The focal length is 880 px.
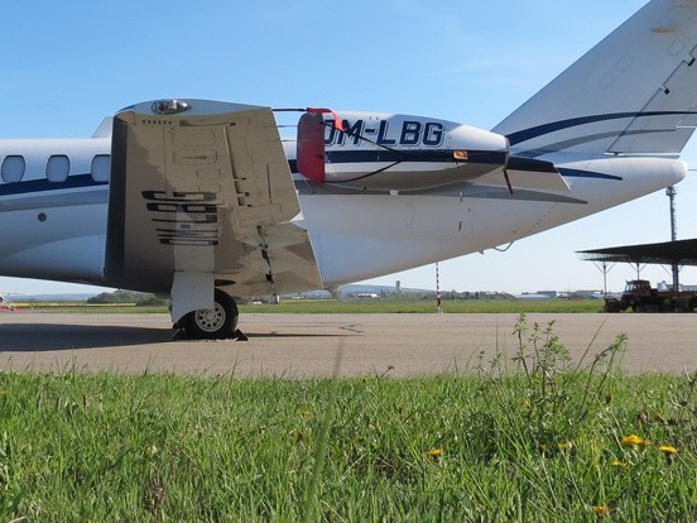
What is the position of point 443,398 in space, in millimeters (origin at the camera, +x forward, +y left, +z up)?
(4546, -460, -680)

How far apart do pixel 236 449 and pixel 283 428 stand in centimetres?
44

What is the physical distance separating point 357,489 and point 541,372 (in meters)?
1.51

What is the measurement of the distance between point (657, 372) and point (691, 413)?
3786 millimetres

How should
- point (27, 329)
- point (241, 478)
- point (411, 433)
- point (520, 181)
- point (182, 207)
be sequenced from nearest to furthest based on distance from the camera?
point (241, 478) < point (411, 433) < point (182, 207) < point (520, 181) < point (27, 329)

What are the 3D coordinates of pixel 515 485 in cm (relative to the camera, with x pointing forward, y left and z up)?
(276, -49, -67)

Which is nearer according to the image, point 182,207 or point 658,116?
point 182,207

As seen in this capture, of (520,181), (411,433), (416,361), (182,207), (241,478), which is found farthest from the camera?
(520,181)

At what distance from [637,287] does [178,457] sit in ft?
147

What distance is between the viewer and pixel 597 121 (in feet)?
46.5

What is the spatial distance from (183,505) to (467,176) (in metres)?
10.7

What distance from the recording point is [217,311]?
42.3ft

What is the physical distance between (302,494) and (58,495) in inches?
28.2

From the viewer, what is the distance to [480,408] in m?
3.98

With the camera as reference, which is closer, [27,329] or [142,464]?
[142,464]

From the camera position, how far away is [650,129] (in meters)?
14.2

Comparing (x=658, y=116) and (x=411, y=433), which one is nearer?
(x=411, y=433)

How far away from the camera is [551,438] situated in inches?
137

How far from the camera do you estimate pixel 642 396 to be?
478cm

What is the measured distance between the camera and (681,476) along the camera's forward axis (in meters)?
2.90

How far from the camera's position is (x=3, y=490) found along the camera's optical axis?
104 inches

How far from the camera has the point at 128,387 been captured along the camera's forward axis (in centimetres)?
513

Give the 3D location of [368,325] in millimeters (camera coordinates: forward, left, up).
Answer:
(19542, -372, -1377)
